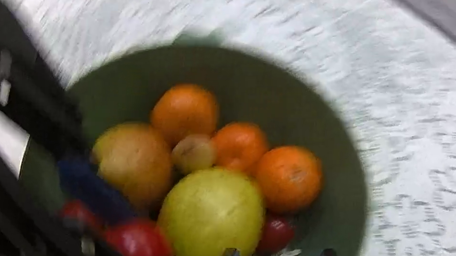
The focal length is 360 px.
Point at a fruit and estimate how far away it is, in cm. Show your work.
Location: (287, 175)
Endpoints: (279, 147), (302, 208)
Size in pixels = √((302 − 279)² + (208 − 147)²) = 65 px
Physical size ≈ 4.1 cm
Depth = focal length × physical size ÷ size in pixels = 360 × 4.1 ÷ 65 = 22.7 cm
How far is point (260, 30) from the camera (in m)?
0.381
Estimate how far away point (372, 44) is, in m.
0.416
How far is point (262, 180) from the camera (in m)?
0.226
